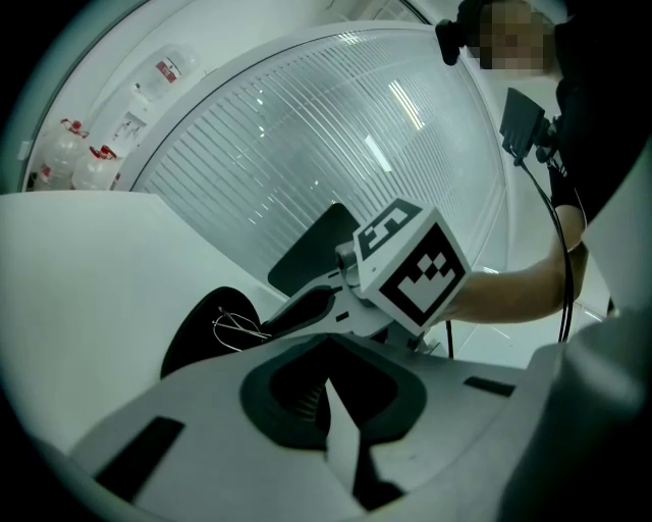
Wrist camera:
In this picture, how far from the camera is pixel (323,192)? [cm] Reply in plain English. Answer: Pixel (323,192) appears at a camera distance of 33.5cm.
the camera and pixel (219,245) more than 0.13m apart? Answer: yes
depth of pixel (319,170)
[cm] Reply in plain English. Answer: The depth of pixel (319,170) is 31.7cm.
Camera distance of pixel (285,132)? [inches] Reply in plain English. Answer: From the lens, pixel (285,132) is about 10.5in away.
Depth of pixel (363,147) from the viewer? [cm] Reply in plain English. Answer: Measured from the camera, pixel (363,147) is 33.0cm away.
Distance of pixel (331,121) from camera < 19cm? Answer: no
